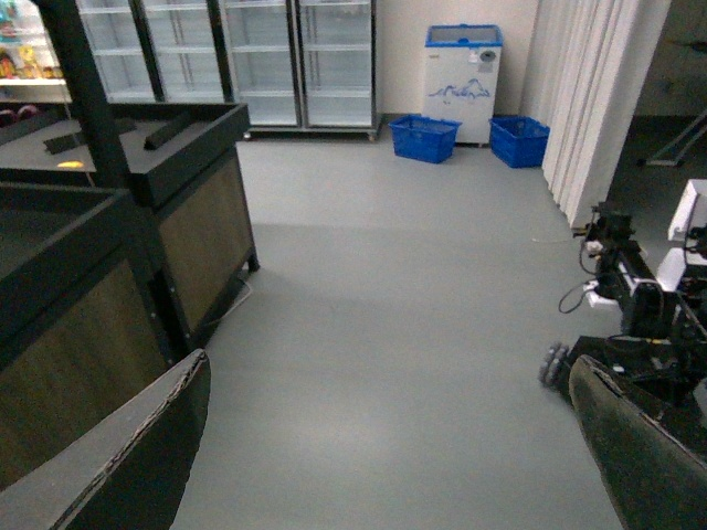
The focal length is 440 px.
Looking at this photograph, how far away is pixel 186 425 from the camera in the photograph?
0.09 m

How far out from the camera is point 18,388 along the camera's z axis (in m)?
0.75

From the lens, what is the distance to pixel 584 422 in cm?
9.4

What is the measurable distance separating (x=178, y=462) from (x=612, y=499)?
87mm

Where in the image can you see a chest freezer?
(465, 66)

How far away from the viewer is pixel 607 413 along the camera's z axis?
0.284ft

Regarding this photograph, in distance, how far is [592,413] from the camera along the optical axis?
0.300 feet

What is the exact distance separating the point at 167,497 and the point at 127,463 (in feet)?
0.06

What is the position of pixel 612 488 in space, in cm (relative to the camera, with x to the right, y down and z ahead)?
(5.1, 4.3, 8.6)

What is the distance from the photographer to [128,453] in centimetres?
6.9

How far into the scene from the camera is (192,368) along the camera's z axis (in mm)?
90

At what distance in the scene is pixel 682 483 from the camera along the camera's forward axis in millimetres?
70

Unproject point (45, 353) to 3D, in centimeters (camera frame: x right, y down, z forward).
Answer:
(-56.3, 15.3, 79.5)
